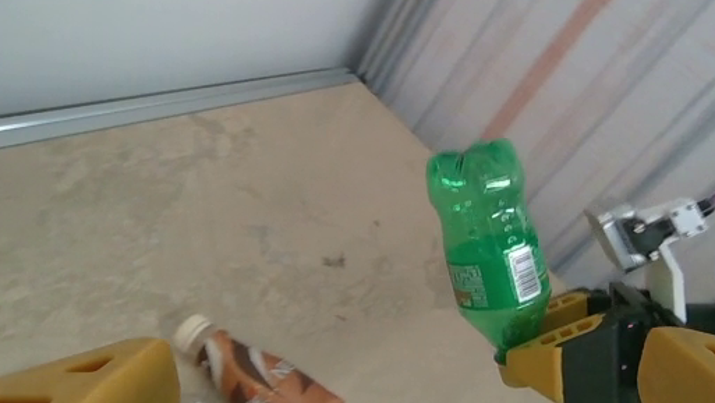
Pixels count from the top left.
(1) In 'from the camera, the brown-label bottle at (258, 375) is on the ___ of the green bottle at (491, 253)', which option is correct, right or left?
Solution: Left.
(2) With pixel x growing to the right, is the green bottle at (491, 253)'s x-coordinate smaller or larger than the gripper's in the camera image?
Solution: Larger.
